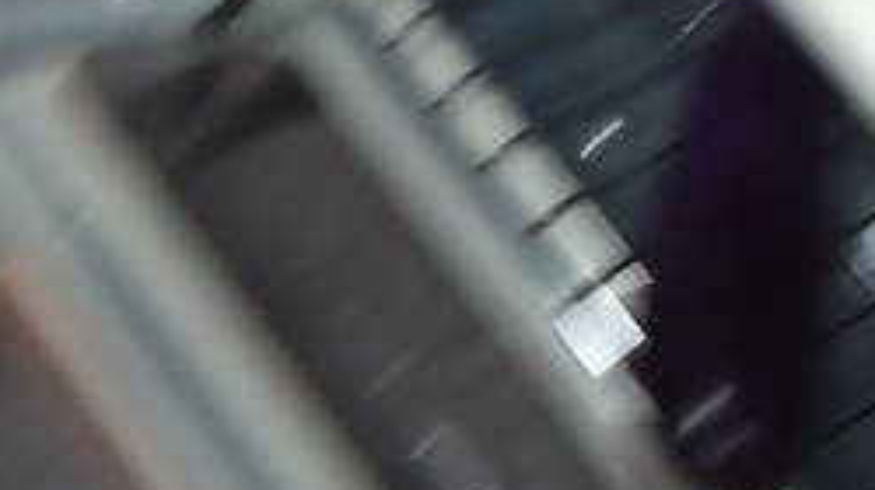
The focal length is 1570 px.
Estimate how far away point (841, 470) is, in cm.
43.7
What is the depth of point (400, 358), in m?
0.501
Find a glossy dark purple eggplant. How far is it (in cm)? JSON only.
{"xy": [698, 351], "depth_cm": 45.1}
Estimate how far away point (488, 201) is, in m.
0.501
